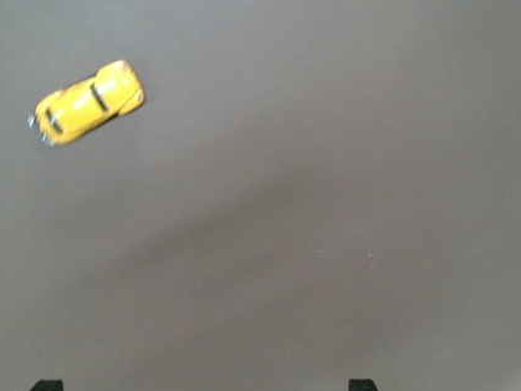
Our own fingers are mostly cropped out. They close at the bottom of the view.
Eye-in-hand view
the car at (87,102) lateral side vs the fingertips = left
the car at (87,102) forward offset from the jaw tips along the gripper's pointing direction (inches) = 12
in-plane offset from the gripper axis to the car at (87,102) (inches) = left by 5, up by 5
